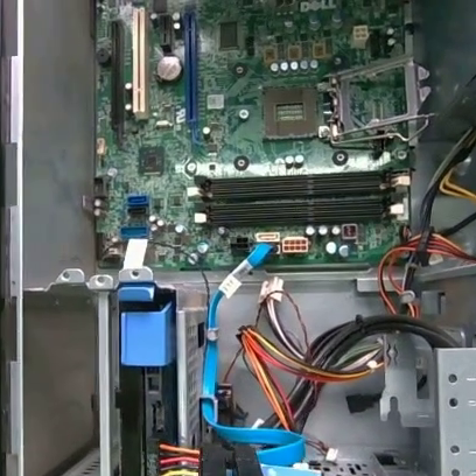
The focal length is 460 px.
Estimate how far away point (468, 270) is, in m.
0.23
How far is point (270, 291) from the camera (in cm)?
35.3
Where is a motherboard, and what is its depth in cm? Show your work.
Position in the image: (259, 121)
Opposite edges: (97, 134), (415, 134)
Apparent size = 415 - 97 = 318 px
Real size ~ 24.6 cm
Depth = focal length * real size / apparent size = 460 * 24.6 / 318 = 35.6 cm
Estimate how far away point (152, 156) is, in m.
0.37
